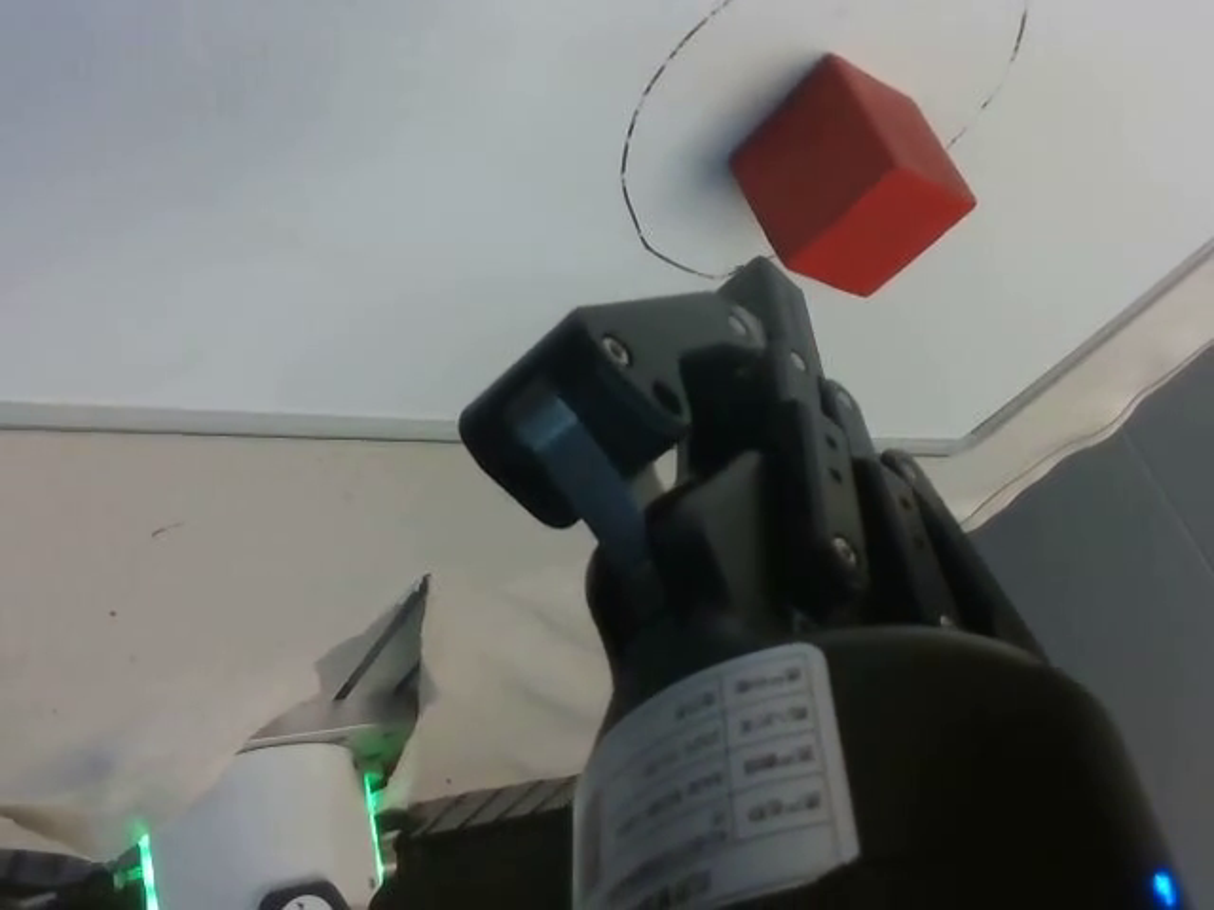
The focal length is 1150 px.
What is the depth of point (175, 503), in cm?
48.8
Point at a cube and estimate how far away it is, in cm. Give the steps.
Position in the image: (854, 175)
Edge pixels: (780, 101), (913, 259)
Apparent span = sqrt((913 - 780)**2 + (259 - 101)**2) = 207 px
Actual span ~ 6.9 cm
Distance from the camera = focal length * actual span / apparent span = 1150 * 6.9 / 207 = 38.3 cm
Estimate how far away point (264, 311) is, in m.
0.397
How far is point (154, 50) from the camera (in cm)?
29.8
